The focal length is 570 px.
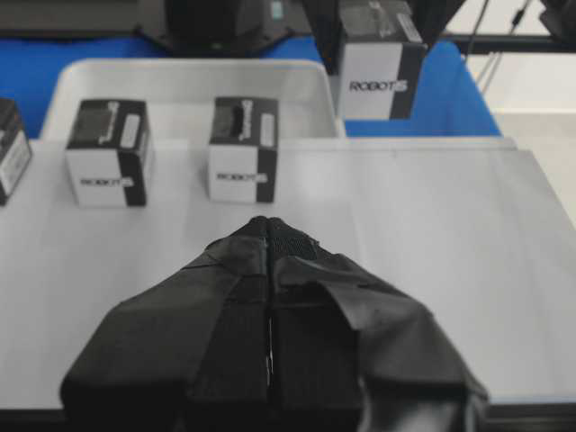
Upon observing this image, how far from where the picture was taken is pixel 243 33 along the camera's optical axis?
70.3 cm

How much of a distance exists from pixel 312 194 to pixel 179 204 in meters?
0.10

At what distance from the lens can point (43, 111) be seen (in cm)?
60.3

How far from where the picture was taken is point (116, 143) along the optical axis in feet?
1.25

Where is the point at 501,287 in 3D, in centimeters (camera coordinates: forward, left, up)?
(38.7, -15.2, -5.1)

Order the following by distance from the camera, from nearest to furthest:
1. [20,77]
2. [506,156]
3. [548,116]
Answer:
[506,156] → [20,77] → [548,116]

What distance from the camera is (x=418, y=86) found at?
26.11 inches

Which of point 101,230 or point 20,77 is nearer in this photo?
point 101,230

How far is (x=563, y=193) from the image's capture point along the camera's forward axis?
181.8cm

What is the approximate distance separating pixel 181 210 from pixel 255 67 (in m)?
0.26

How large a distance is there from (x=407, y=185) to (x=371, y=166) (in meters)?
0.03

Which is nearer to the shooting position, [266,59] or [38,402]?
[38,402]

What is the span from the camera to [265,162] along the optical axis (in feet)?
1.29

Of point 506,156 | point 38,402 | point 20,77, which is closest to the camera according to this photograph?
point 38,402

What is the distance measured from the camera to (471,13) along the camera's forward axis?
5.498ft

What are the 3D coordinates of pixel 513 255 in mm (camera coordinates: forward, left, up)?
(407, -168, -31)

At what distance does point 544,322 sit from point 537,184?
0.13 meters

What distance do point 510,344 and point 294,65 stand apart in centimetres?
38.3

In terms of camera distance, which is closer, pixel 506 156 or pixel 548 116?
pixel 506 156

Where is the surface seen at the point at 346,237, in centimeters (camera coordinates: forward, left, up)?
(41.1, -4.9, -1.8)

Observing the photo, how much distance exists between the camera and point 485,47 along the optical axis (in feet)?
2.48

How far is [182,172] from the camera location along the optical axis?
0.45m

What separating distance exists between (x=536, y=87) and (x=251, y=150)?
1861 millimetres
